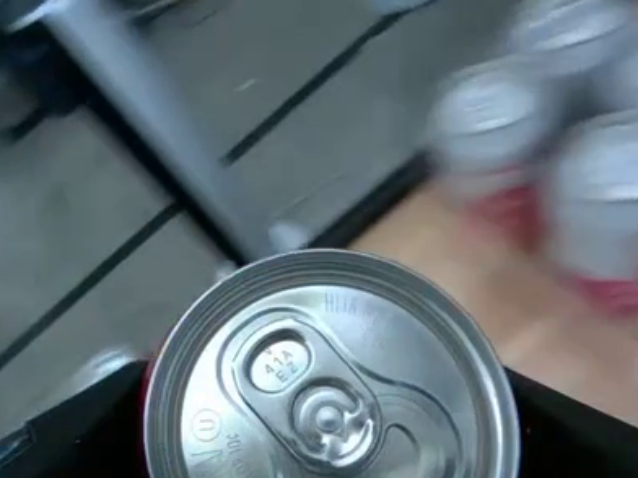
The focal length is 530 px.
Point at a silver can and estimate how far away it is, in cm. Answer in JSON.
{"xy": [570, 33], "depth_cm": 29.9}
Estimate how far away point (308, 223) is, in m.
1.568
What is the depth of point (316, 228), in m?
1.548
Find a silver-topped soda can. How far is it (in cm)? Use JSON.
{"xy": [493, 121], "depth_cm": 29.4}
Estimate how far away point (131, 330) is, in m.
1.664
